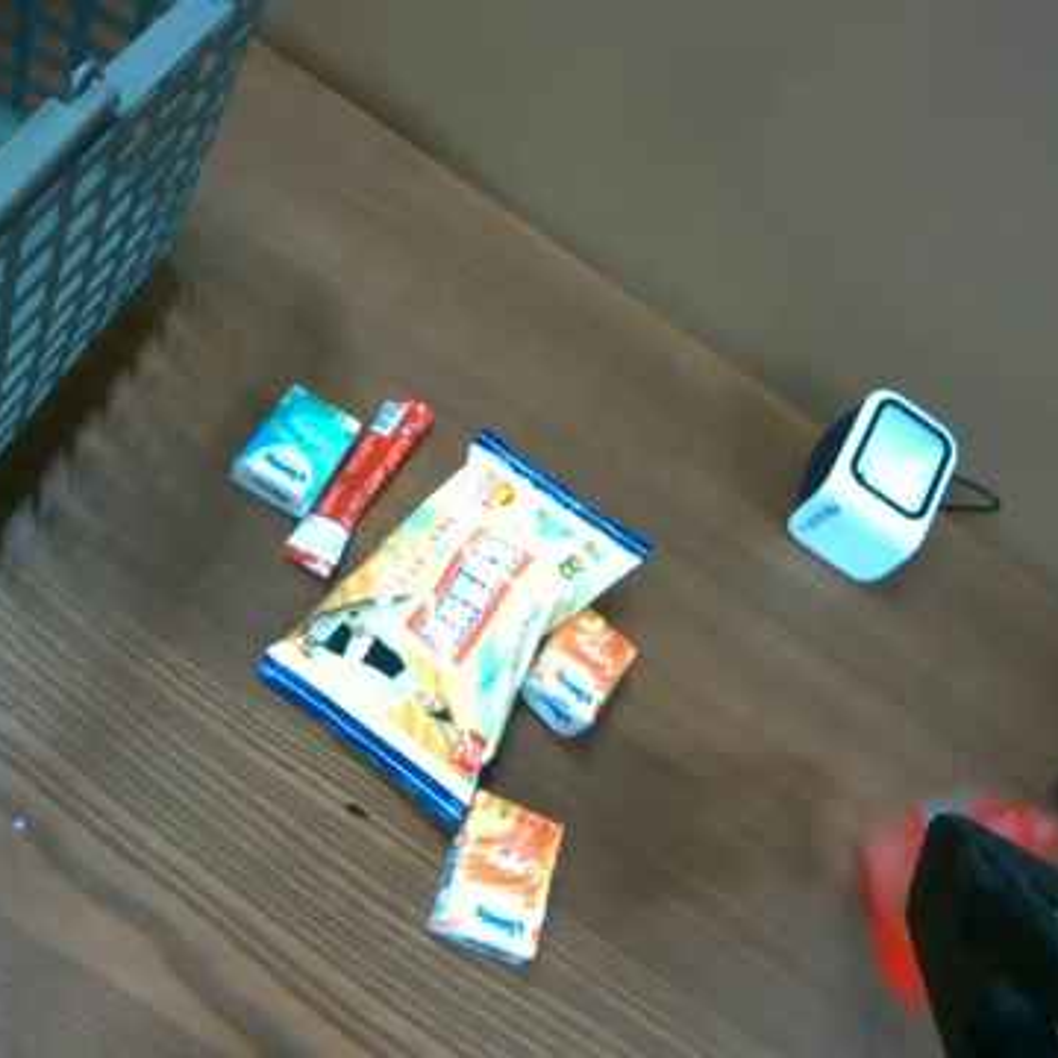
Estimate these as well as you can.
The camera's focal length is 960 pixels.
the orange carton @ <504, 856>, width
a: 2 in b: 4 in
a

distance from camera to the orange carton @ <504, 856>?
a: 20 in b: 11 in c: 34 in
a

Looking at this photo, what's the depth of the snack bag @ <407, 659>?
a: 21 in b: 15 in
a

